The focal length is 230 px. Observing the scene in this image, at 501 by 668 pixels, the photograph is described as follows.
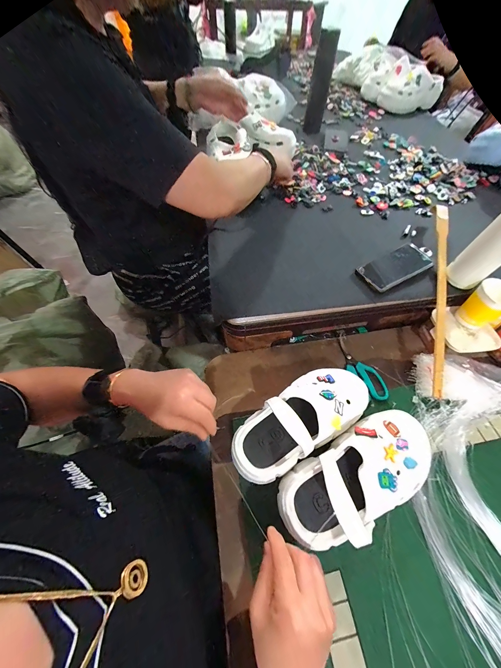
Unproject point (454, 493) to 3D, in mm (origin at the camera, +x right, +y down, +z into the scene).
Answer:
(326, 255, 376)

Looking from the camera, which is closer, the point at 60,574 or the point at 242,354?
the point at 60,574

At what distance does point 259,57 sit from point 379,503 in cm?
177.7

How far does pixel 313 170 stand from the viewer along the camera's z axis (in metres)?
0.69

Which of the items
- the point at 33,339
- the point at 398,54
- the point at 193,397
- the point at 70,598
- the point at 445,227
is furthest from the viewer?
the point at 398,54

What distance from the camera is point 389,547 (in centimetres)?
35.0

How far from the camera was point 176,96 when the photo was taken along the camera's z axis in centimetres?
63.2

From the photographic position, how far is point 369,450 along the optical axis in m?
0.33

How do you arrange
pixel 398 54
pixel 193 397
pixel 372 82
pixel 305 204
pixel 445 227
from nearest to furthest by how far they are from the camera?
pixel 193 397, pixel 445 227, pixel 305 204, pixel 372 82, pixel 398 54

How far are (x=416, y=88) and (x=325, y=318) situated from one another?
1.14 meters

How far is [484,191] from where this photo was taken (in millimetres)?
669

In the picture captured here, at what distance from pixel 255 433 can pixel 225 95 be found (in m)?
0.90

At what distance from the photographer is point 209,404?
31.8 centimetres

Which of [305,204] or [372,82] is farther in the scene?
[372,82]

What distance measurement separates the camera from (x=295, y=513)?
315mm

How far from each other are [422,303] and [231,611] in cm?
60.6

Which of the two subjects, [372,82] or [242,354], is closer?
[242,354]

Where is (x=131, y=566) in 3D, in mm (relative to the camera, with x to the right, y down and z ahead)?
(-106, 206, 208)

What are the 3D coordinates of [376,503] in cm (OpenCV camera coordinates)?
(16.9, 22.7, 31.5)

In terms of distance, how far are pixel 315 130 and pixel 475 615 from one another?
125.6 cm

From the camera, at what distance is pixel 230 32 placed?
1229 millimetres

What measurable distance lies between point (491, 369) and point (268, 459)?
1.573ft

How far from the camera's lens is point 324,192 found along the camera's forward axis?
0.66 metres
